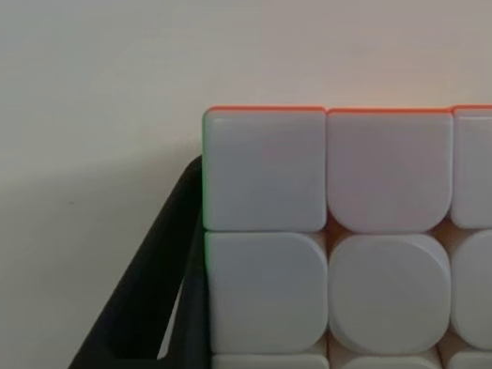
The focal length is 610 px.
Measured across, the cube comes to 0.020 m.
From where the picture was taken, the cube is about 0.101 m away.
